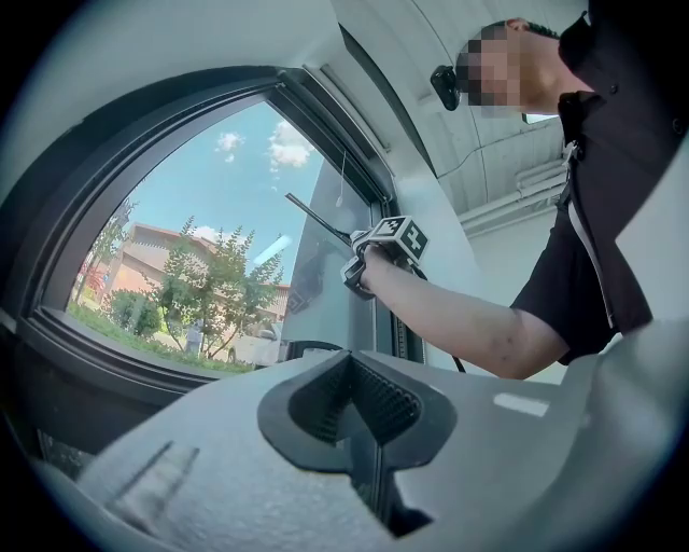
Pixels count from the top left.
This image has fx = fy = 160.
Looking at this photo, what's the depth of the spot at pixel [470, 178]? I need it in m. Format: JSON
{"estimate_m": 1.53}

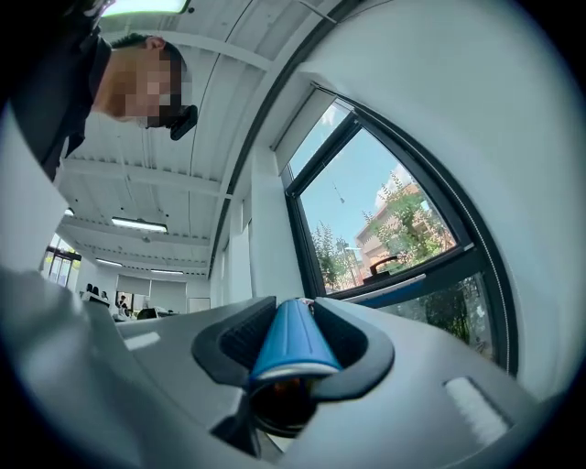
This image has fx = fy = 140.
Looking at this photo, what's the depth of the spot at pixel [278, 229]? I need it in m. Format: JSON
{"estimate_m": 0.85}

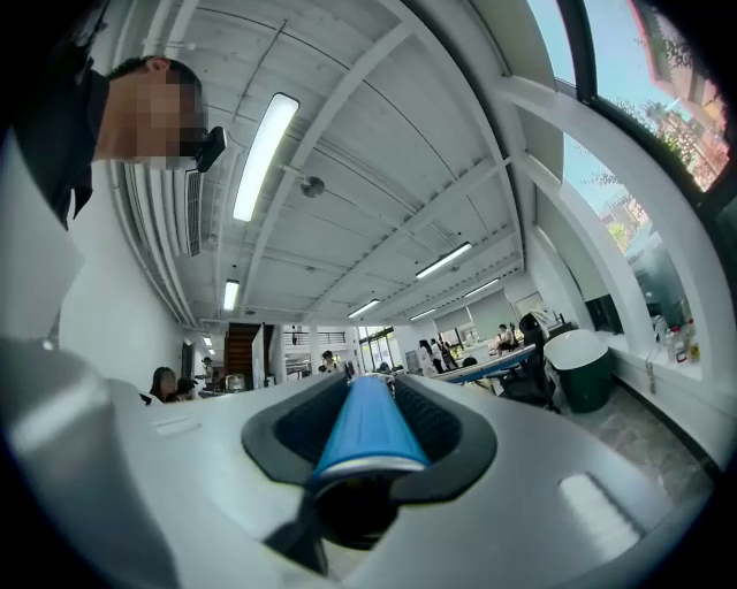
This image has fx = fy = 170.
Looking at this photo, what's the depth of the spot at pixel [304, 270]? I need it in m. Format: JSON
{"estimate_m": 2.95}

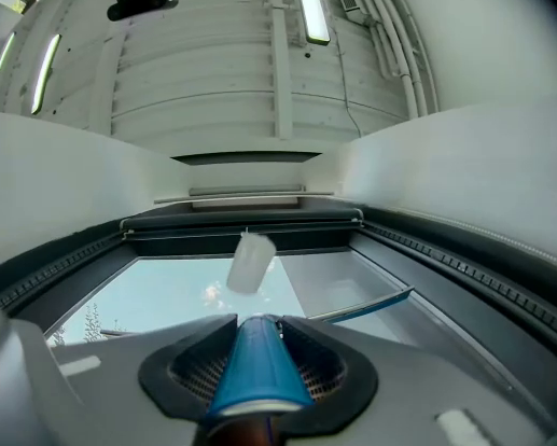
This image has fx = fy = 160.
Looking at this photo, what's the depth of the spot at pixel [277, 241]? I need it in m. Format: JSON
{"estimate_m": 0.41}

